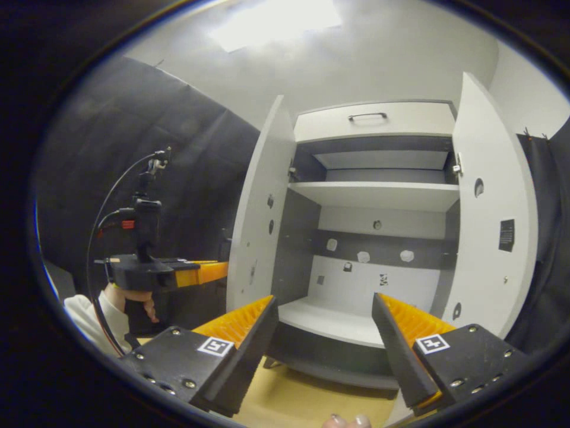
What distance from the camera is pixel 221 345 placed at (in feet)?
0.222

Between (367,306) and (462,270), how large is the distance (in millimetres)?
486

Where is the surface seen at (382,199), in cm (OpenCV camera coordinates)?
(29.9, -5.3, 52.6)

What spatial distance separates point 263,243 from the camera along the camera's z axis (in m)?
0.468

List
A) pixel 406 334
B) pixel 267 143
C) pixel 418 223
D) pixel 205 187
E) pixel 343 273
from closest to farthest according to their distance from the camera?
pixel 406 334
pixel 267 143
pixel 418 223
pixel 343 273
pixel 205 187

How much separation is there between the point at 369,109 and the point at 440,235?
55.9cm

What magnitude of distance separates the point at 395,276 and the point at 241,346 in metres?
0.685

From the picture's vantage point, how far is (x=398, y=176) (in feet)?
2.071

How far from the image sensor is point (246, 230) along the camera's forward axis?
37.3 centimetres

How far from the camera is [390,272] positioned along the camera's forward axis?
0.594 meters

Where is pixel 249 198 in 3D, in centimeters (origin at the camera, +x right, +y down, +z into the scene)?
(-7.0, -3.4, 36.5)

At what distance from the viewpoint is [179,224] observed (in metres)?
0.795

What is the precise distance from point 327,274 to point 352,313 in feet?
0.714

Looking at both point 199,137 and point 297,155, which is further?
point 199,137

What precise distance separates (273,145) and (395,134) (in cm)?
32.7

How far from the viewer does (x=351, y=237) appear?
0.721m

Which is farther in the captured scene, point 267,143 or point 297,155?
point 297,155

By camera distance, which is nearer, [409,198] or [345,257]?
[409,198]

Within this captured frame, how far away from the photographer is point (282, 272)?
61.5 cm

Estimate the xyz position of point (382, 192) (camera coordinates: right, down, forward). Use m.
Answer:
(0.258, -0.067, 0.457)

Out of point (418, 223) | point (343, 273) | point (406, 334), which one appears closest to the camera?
point (406, 334)

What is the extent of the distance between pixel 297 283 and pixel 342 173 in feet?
1.836

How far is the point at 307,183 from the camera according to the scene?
54.9 cm
